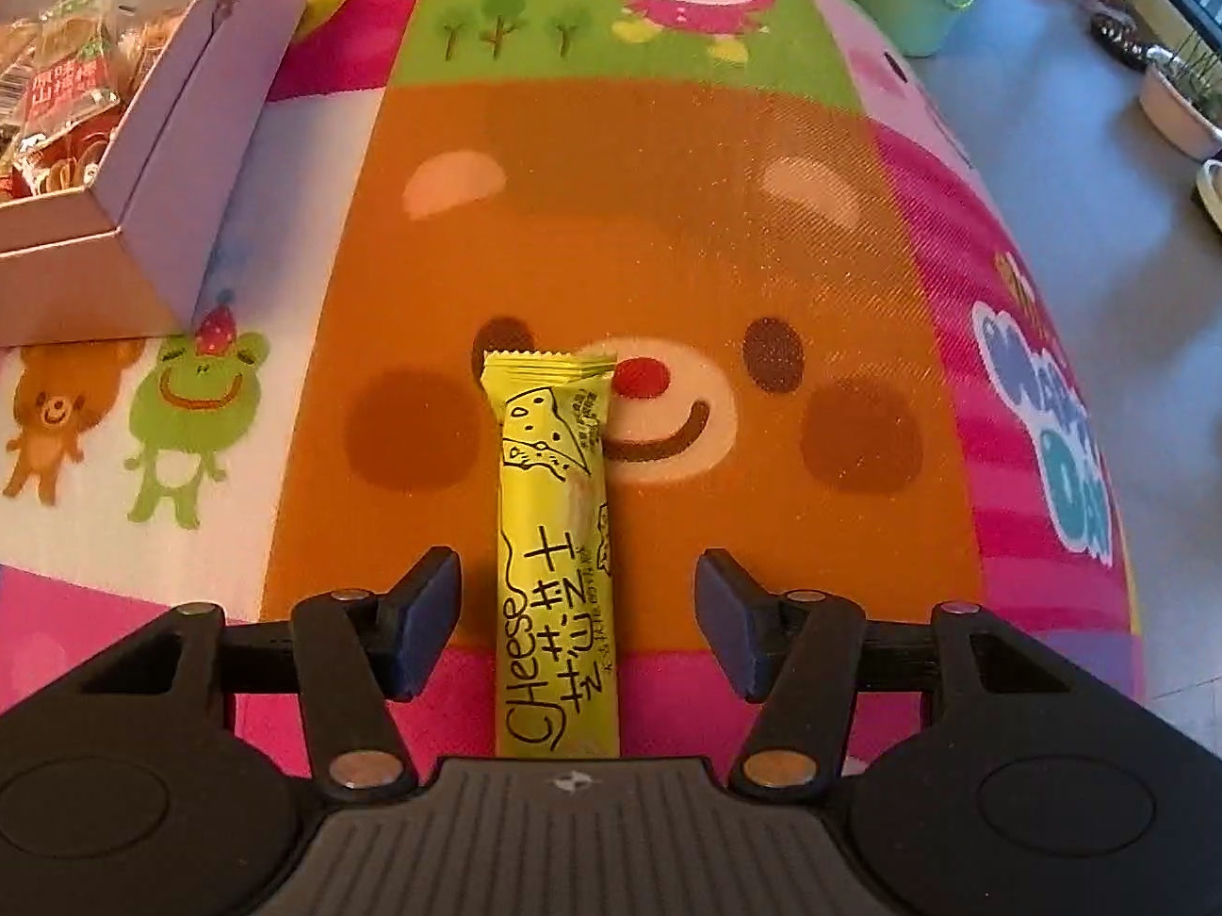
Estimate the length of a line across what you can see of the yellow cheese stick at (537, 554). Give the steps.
Actual size: about 2.6 cm
Opposite edges: (497, 555), (609, 554)
Size in pixels = sqrt((609 - 497)^2 + (555 - 554)^2) = 112 px
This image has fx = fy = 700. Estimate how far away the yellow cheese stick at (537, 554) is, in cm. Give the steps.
Distance from the camera = focal length * actual size / size in pixels = 700 * 2.6 / 112 = 16.2 cm
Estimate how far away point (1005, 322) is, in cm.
22.7
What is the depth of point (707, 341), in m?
0.201
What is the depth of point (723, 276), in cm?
21.1
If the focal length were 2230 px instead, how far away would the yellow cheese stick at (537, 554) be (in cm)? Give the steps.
Distance from the camera = focal length * actual size / size in pixels = 2230 * 2.6 / 112 = 51.8 cm
